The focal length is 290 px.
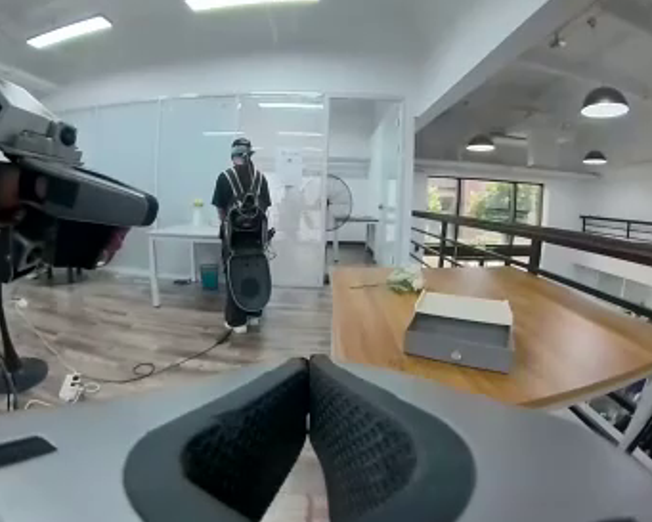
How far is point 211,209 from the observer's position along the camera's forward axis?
3.300 m

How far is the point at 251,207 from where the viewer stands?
87.42 inches

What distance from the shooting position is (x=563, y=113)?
4.899 meters

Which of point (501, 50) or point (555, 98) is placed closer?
point (501, 50)

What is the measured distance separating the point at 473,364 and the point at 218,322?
2.379 meters

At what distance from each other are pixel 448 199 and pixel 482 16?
5.417m

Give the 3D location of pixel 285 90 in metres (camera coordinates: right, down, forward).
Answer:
(-0.485, -2.095, 3.161)

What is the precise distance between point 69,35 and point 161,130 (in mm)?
1655

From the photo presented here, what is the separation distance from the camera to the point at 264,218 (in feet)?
7.591

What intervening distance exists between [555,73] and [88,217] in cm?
620.8

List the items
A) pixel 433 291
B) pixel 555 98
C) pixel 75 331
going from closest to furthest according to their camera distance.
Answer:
pixel 433 291 → pixel 75 331 → pixel 555 98

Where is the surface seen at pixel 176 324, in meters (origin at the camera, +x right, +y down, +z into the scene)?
(-1.317, 0.594, 2.411)

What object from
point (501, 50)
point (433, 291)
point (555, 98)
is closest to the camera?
point (433, 291)

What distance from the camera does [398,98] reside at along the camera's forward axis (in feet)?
10.455

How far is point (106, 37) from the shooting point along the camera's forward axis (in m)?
2.784

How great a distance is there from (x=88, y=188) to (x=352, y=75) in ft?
12.304

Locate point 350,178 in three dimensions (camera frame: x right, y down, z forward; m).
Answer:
(0.445, -1.421, 4.880)

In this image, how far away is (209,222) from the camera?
3.064 metres

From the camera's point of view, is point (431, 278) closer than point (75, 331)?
Yes

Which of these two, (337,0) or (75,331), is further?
(337,0)

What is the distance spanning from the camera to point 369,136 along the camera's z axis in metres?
4.422

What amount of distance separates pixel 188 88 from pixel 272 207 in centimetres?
199.4

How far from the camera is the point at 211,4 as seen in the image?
190.0 cm
